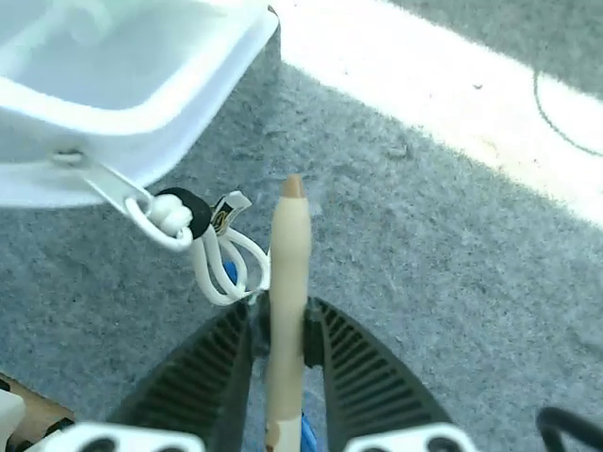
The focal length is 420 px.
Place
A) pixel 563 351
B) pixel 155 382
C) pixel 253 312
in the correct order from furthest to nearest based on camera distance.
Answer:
pixel 563 351 > pixel 253 312 > pixel 155 382

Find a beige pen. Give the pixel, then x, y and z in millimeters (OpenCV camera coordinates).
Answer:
[287, 273], at (-7, 13, 115)

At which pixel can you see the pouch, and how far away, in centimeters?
[123,74], 25.9 centimeters

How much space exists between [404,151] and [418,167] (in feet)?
0.043

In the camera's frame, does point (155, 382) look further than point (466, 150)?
No

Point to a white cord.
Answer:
[201, 264]

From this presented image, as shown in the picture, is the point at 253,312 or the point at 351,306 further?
the point at 351,306

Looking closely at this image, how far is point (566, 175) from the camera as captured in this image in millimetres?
258

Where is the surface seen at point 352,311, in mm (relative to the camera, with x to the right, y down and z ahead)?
(25, 51, 257)

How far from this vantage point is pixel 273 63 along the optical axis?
0.883 ft

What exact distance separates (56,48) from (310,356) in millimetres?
256

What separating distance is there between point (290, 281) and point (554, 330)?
206mm

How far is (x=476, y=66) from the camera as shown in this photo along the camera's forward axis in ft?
0.869

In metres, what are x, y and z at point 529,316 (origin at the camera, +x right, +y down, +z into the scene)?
(0.128, 0.053, 0.252)

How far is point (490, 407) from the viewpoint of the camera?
249 mm

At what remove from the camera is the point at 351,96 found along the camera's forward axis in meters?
0.266

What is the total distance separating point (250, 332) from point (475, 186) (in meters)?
0.194

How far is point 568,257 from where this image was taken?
25.4 centimetres

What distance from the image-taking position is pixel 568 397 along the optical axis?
0.812ft

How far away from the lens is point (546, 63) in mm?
263
